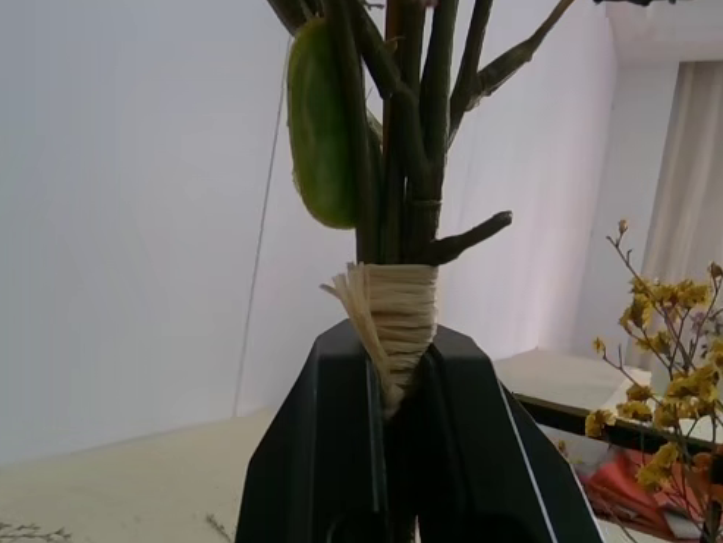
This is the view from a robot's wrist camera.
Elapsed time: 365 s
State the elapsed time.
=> The elapsed time is 365 s.
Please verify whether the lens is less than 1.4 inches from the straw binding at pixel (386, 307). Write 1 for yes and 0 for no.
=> 0
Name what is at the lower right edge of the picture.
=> It is a cluster of thin stems with small yellow flowers.
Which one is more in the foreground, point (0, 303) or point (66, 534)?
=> The nearer one is point (66, 534).
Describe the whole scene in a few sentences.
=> A bunch of dark green stems, wrapped with straw-coloured raffia, rises from between the black jaws of a gripper. Behind it are a plain white wall and a pale surface. Sprigs of small yellow flowers stand on the right, with something red behind them and a beige curtain-like strip above.
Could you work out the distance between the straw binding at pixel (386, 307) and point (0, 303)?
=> roughly 20.4 inches
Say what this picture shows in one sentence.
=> A black gripper holds a bundle of dark green stems tied with pale raffia, in front of a white wall.
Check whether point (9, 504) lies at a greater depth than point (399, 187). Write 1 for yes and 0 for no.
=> 1
